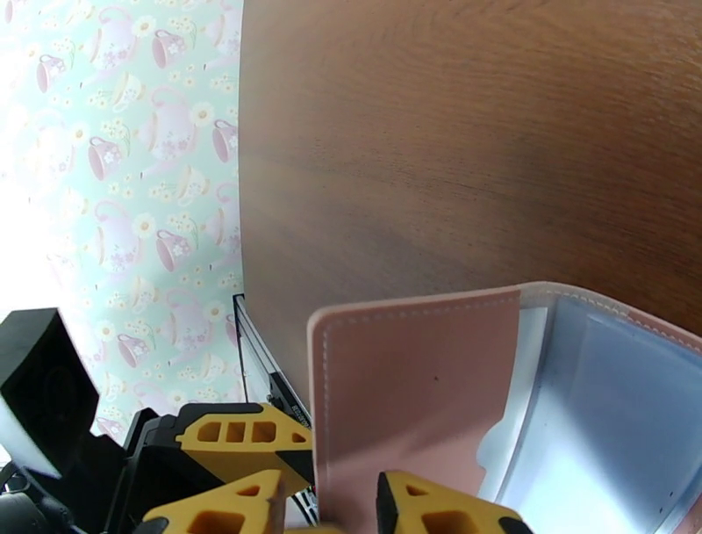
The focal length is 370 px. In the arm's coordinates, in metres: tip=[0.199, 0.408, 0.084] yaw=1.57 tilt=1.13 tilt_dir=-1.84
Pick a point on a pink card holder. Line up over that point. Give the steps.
Pink card holder: pixel (544, 399)
Going straight down, the gripper lands at: (426, 447)
Offset right in the picture ≈ 0.009 m
Offset up in the picture ≈ 0.005 m
Picture right, in the arm's axes = (cos(yaw), sin(yaw)) = (cos(1.57), sin(1.57)) = (0.001, 1.000)
Picture up, in the arm's axes = (-sin(yaw), cos(yaw)) = (-1.000, 0.001)
Move = offset right × picture right + offset up × picture up = 0.009 × (0.001, 1.000) + 0.005 × (-1.000, 0.001) = (-0.005, 0.009) m
New position = tip + move = (0.199, 0.408) + (-0.005, 0.009) = (0.194, 0.417) m
Distance to move = √((-0.005)² + 0.009²) = 0.010 m
Lined up before the move (within 0.02 m)? 0.010 < 0.02, so yes
